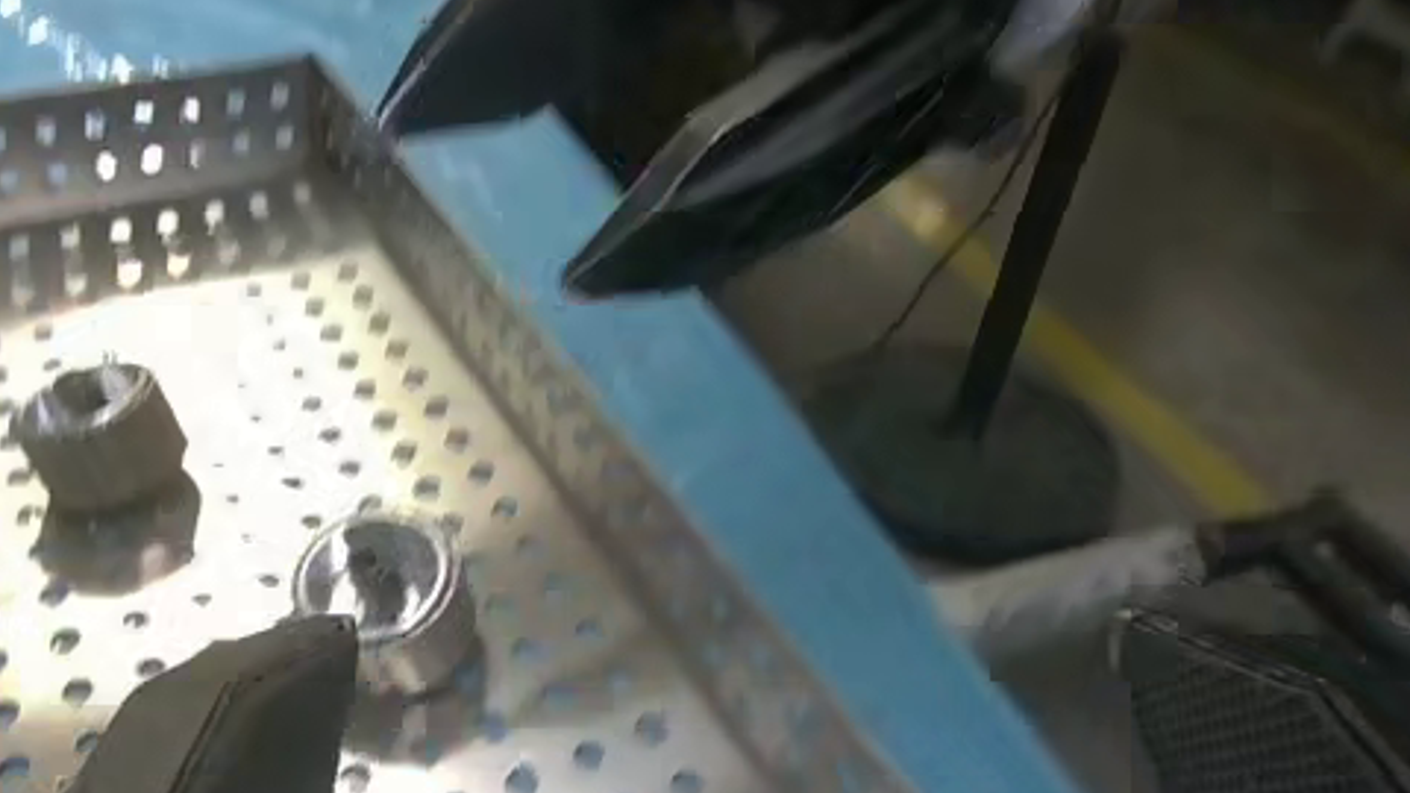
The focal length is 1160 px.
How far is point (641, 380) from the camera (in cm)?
32.5
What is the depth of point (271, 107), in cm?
37.1
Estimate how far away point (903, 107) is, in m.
0.19
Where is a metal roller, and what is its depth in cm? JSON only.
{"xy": [101, 439], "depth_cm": 25.5}
